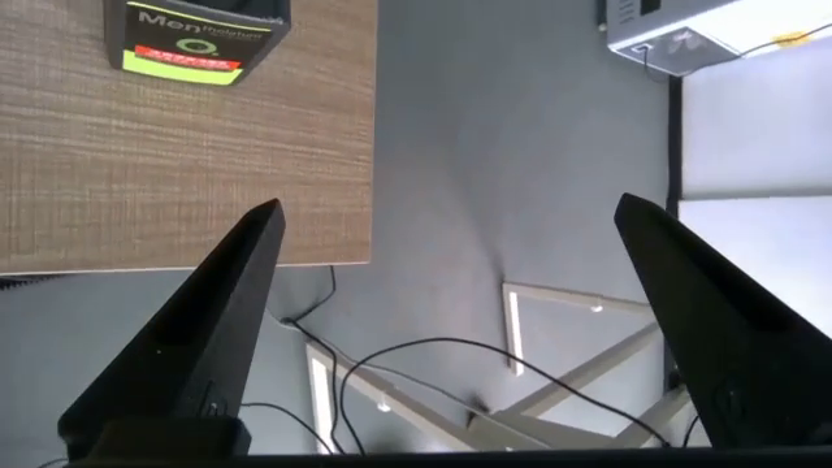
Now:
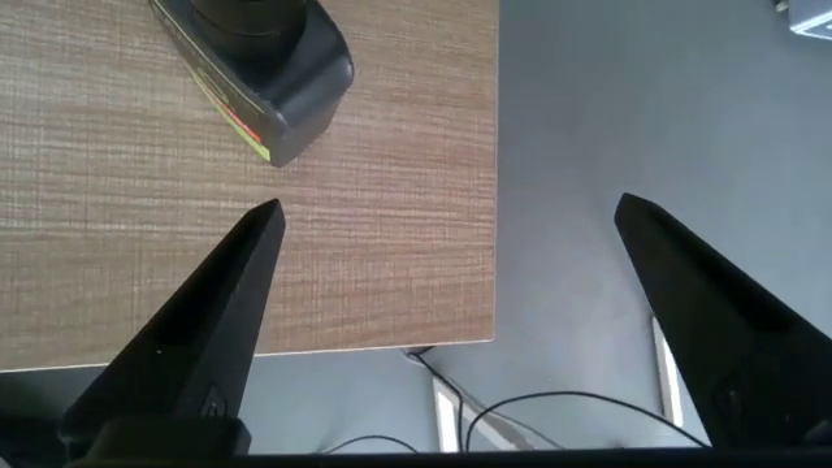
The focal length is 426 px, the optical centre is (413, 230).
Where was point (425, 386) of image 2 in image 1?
[299, 353]
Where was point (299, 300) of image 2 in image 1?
[194, 220]
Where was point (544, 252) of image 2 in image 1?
[412, 224]
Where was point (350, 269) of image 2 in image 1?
[243, 194]
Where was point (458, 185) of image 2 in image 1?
[341, 128]
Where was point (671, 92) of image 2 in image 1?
[522, 87]
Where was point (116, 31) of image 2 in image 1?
out of view
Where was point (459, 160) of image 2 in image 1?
[342, 106]
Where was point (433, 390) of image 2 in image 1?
[306, 356]
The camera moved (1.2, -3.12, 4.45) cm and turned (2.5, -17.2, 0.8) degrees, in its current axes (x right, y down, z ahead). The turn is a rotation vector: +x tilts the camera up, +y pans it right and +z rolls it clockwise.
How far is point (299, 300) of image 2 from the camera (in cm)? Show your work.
Same point in image 1: (194, 220)
Lens distortion: small
With the camera's turn undone = (194, 220) rotated by (-2.5, 17.2, -0.8) degrees = (338, 241)
Shift in y = 241 - 300 = -59 px
Pixels from centre = 241 - 230 = 11 px
Depth = (focal length * move down - pixels from centre * move ahead) / shift = (426 * (-3.12) - 11 * 4.45) / (-59) = (-1329.12 - 48.95) / (-59) = -1378.07 / (-59) = 23.4 cm
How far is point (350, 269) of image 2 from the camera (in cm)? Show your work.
Same point in image 1: (243, 194)
Lens distortion: small
With the camera's turn undone = (243, 194) rotated by (-2.5, 17.2, -0.8) degrees = (379, 216)
Shift in y = 216 - 269 = -53 px
Pixels from centre = 216 - 230 = -14 px
Depth = (focal length * move down - pixels from centre * move ahead) / shift = (426 * (-3.12) - (-14) * 4.45) / (-53) = (-1329.12 - (-62.3)) / (-53) = -1266.82 / (-53) = 23.9 cm
